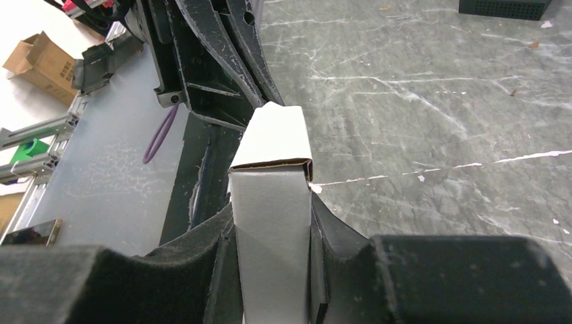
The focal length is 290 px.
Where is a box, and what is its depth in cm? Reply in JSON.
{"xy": [38, 62], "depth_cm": 210.5}
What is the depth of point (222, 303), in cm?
8.4
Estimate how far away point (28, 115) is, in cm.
219.5
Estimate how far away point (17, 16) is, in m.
2.26
